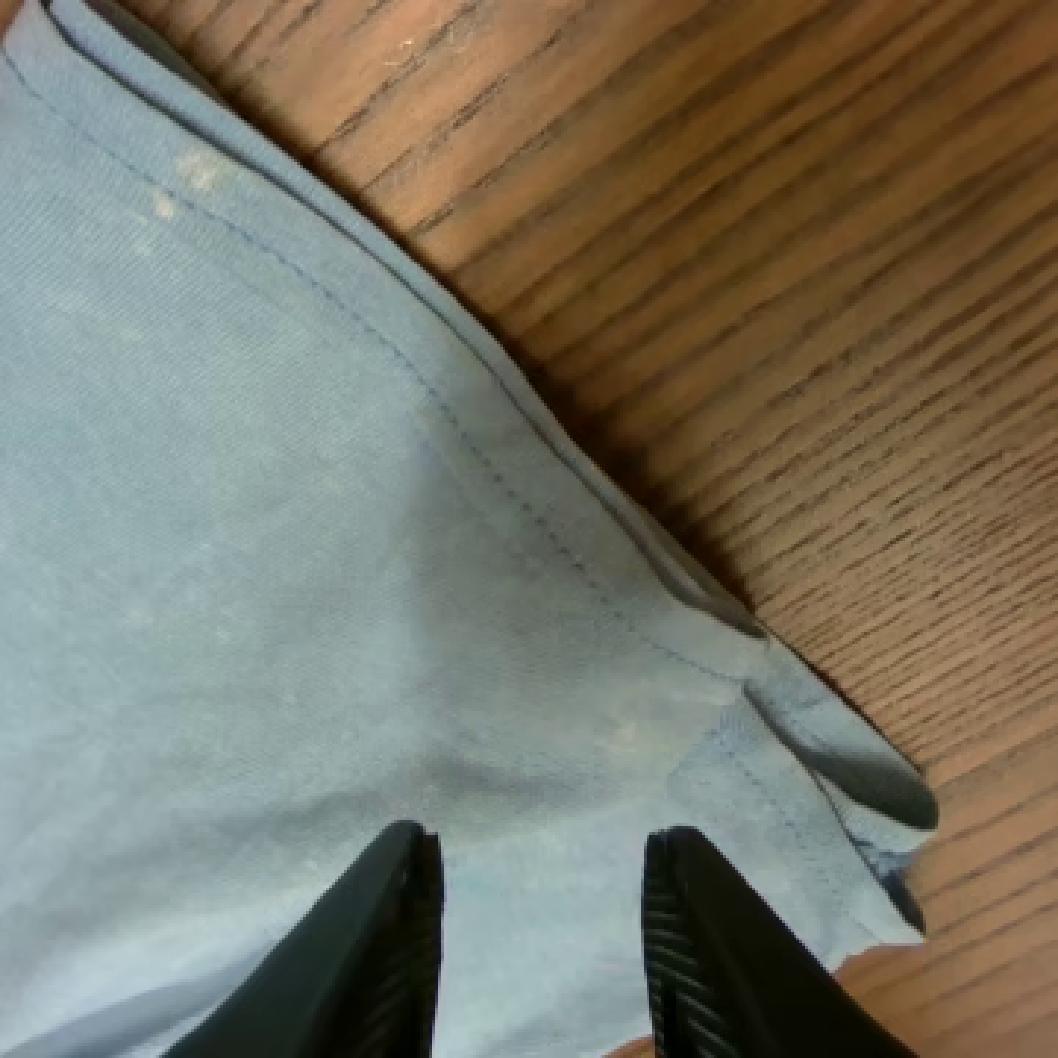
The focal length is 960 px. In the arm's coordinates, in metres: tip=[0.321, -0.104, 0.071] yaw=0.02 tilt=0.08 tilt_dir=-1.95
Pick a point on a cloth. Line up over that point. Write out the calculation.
Cloth: at (177, 589)
Going straight down, the gripper lands at: (554, 513)
Gap right in the image ≈ -0.069 m
Gap up in the image ≈ -0.019 m
Image right, in the arm's axes = (cos(yaw), sin(yaw)) = (cos(0.02), sin(0.02)) = (1.000, 0.020)
Image up, in the arm's axes = (-sin(yaw), cos(yaw)) = (-0.020, 1.000)
Move = gap right × image right + gap up × image up = -0.069 × (1.000, 0.020) + (-0.019) × (-0.020, 1.000) = (-0.069, -0.020) m
Goal = tip + move = (0.321, -0.104) + (-0.069, -0.020) = (0.252, -0.124) m
Length of the move = √((-0.069)² + (-0.020)²) = 0.072 m
Already lined up (within 0.02 m)? 0.072 ≥ 0.02, so no
